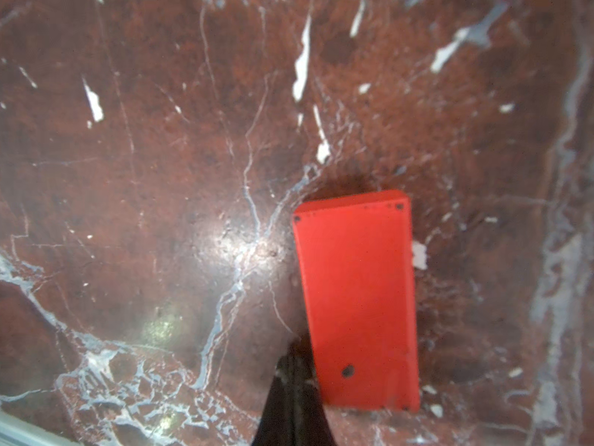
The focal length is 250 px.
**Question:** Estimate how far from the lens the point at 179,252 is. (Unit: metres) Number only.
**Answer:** 0.095

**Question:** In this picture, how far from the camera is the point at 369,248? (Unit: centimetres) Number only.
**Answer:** 6.4

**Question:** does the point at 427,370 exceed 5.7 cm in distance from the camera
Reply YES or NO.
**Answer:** YES.

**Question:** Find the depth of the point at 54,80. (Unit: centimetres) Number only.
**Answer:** 8.7

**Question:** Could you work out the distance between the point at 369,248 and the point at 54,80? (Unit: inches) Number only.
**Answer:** 4.7

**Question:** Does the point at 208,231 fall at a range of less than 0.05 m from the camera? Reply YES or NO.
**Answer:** NO.

